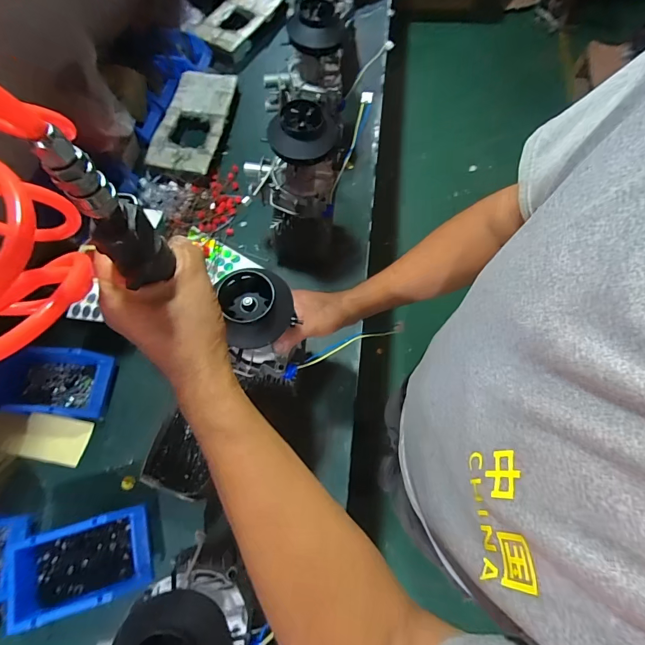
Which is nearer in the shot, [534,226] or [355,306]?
[534,226]

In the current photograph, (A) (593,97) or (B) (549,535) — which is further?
(A) (593,97)

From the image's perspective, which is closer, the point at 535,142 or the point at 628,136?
the point at 628,136

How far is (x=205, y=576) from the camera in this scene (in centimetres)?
42.2

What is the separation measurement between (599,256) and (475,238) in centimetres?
24.3

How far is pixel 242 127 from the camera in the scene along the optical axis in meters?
1.03

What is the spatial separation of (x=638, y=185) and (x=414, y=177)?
179.6 centimetres

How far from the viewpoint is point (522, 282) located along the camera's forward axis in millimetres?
230

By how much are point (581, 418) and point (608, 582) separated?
0.206ft

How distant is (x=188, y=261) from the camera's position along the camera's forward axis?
29.5 cm

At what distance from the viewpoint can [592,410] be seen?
0.17 m

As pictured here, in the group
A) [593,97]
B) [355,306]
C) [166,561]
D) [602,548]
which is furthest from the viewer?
[166,561]

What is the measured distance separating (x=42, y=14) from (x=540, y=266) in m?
0.98

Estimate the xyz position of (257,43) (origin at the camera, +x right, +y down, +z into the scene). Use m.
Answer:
(-0.212, -0.903, 1.189)

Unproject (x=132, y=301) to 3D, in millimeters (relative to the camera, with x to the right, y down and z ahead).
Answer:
(-139, -15, 269)

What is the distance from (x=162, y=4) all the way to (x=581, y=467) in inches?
57.90

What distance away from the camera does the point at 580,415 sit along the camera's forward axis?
0.559ft

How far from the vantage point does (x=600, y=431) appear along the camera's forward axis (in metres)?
0.16

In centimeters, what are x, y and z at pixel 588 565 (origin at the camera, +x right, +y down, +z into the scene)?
(10.6, 9.7, 14.6)

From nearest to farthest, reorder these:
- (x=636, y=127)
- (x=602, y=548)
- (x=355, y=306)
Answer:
(x=602, y=548), (x=636, y=127), (x=355, y=306)

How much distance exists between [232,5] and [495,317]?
1386 mm

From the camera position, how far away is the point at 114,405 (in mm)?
712

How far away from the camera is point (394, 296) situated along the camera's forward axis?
493mm
